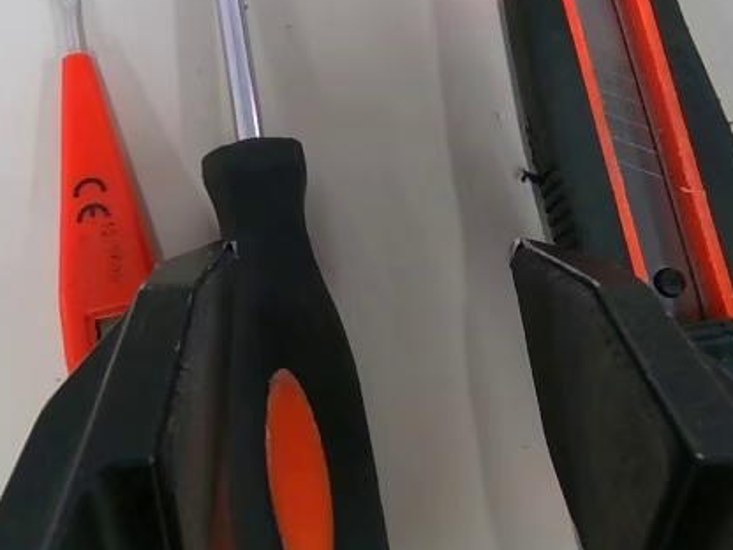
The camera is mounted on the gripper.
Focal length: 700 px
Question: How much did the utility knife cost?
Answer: Can't tell from the photo

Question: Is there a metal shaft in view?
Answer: Yes, a metal shaft is in view.

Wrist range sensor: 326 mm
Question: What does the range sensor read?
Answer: The wrist range sensor reads 326 mm.

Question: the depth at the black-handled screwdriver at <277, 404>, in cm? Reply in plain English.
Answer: Around 10.4cm.

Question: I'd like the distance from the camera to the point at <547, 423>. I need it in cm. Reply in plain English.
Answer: Around 10.0cm.

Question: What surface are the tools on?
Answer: A plain whitish surface

